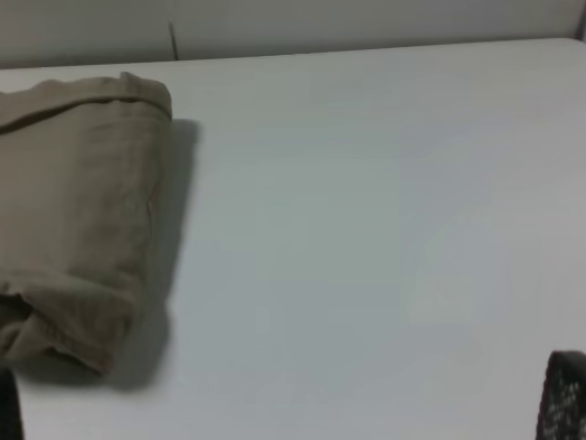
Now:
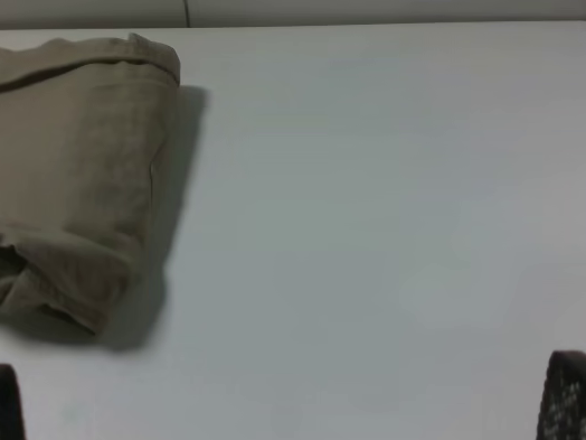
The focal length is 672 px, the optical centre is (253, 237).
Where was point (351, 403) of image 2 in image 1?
[360, 432]
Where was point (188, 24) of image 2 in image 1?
[176, 56]
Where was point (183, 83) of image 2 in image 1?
[175, 117]
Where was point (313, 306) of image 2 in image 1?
[316, 335]
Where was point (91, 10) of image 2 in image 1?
[79, 48]
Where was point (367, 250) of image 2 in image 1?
[365, 276]
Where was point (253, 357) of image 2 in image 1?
[260, 391]
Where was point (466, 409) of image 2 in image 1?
[473, 432]
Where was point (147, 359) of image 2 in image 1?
[155, 398]
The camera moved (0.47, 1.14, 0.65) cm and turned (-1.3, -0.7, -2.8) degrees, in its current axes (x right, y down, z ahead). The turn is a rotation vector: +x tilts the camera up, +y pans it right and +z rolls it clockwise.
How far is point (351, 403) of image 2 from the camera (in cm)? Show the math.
In image 1: (360, 432)
Lens distortion: small
With the camera's turn undone = (360, 432) rotated by (1.3, 0.7, 2.8) degrees = (358, 421)
Disparity in y = 421 − 403 = 18 px
Pixels from centre = 421 − 237 = 184 px
Depth = (focal length × move down − pixels from centre × move ahead) / disparity = (672 × 1.14 − 184 × 0.65) / 18 = (766.08 − 119.6) / 18 = 646.48 / 18 = 35.9 cm
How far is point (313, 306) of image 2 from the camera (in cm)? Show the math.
In image 1: (316, 335)
Lens distortion: small
With the camera's turn undone = (316, 335) rotated by (1.3, 0.7, 2.8) degrees = (320, 323)
Disparity in y = 323 − 306 = 17 px
Pixels from centre = 323 − 237 = 86 px
Depth = (focal length × move down − pixels from centre × move ahead) / disparity = (672 × 1.14 − 86 × 0.65) / 17 = (766.08 − 55.9) / 17 = 710.18 / 17 = 41.8 cm
